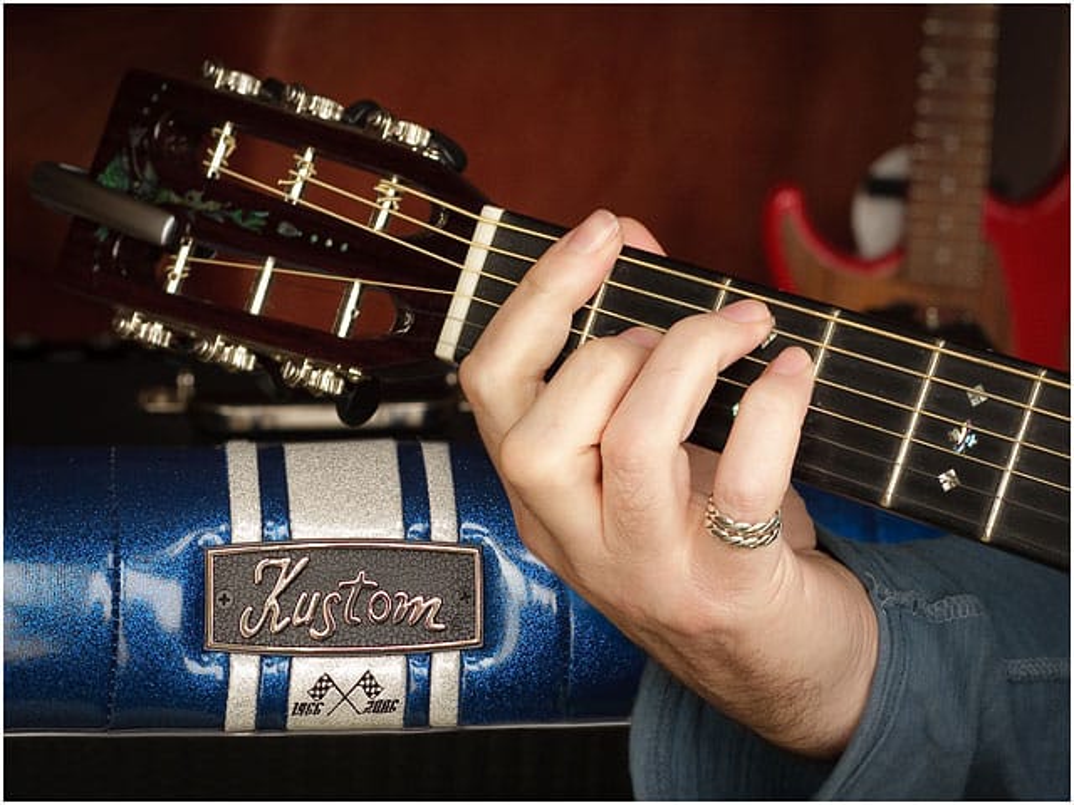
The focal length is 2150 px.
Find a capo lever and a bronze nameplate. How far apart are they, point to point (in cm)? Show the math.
Capo lever: at (101, 203), depth ≈ 62.6 cm
Bronze nameplate: at (343, 597), depth ≈ 67.7 cm
Offset in the image plane ≈ 13.6 cm
Depth offset = 67.7 − 62.6 = 5.1 cm
Total distance = √(offset in the image plane² + depth offset²) = √(13.6² + 5.1²) = 14.5 cm
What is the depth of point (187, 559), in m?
0.670
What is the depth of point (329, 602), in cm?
67.6
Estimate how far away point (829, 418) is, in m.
0.648
